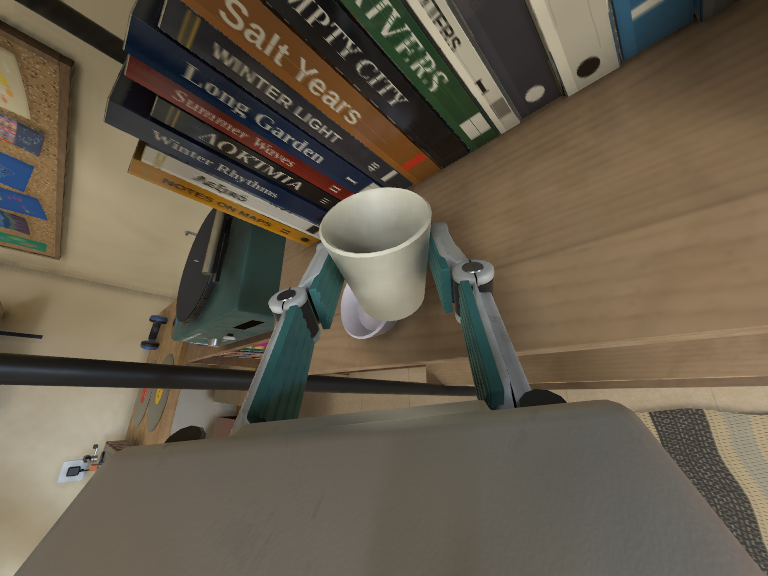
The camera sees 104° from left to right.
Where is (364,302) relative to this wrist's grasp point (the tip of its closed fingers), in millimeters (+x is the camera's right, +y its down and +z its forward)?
(-11, 23, 6)

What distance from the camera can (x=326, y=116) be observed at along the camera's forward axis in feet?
0.725

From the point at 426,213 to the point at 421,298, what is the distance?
5.7cm

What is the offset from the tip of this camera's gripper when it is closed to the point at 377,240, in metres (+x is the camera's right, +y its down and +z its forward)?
(-0.004, -0.017, 0.024)

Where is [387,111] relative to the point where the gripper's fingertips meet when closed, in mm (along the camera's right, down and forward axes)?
(3, -112, 43)

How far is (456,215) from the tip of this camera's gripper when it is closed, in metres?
0.104

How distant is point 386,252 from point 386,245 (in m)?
0.063

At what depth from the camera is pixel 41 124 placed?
2.096 ft

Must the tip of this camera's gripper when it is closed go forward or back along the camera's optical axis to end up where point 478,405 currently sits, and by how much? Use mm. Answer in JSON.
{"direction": "back", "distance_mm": 114}

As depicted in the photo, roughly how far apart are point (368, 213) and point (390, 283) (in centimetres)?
5.3

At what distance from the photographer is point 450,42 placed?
6.83 inches

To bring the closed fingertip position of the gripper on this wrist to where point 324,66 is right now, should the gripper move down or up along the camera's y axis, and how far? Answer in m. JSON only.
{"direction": "up", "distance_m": 0.123}

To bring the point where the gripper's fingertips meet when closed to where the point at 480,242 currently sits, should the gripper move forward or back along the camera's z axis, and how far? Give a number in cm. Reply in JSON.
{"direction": "forward", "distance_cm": 5.0}

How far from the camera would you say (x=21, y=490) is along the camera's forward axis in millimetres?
1220

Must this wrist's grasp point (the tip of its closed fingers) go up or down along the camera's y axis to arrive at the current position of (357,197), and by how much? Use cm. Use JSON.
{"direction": "up", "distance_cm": 3.9}

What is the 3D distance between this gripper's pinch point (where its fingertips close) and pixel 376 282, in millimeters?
22

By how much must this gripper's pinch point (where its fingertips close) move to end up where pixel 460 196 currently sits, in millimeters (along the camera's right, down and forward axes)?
(63, -61, 74)

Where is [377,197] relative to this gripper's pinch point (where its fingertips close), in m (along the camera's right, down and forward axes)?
(-0.004, -0.039, 0.006)

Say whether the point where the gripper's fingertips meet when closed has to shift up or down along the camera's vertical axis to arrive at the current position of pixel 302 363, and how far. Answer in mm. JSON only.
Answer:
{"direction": "down", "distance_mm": 44}

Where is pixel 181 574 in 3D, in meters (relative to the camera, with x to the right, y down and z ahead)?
(-0.026, 0.037, 0.039)
